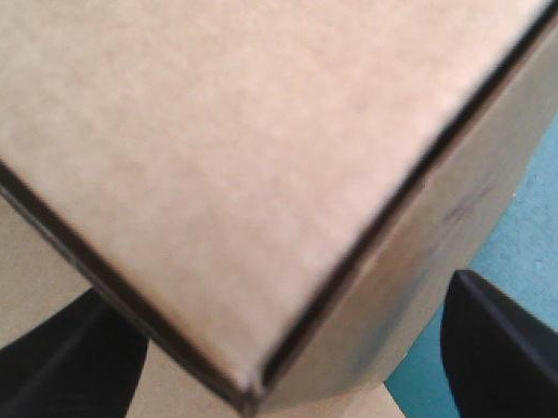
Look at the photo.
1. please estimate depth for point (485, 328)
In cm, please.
10.0cm
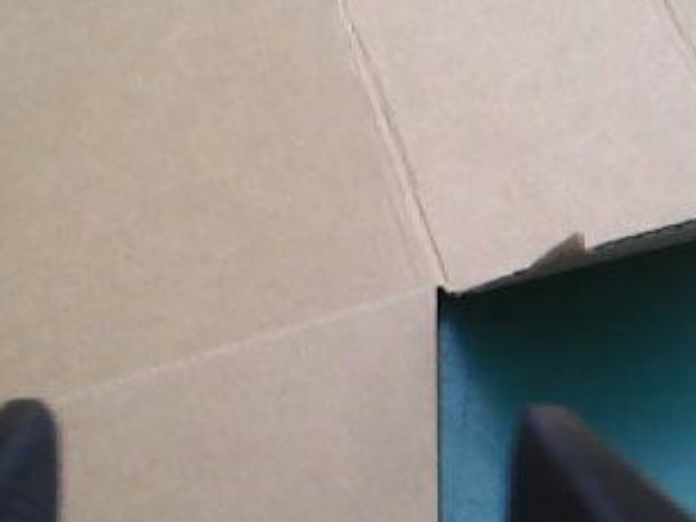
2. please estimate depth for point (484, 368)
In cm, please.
31.5cm
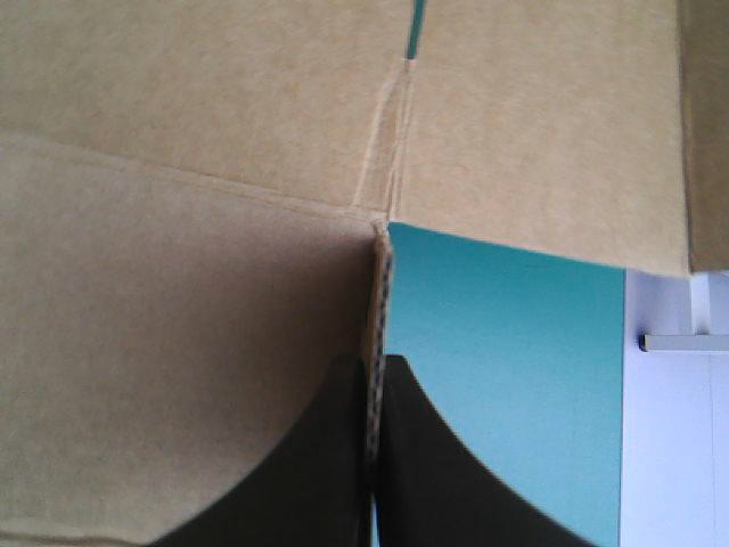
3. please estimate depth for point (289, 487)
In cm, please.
7.2cm
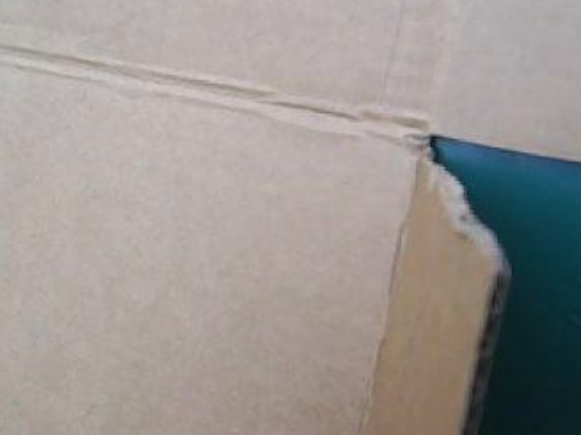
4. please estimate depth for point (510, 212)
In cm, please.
16.0cm
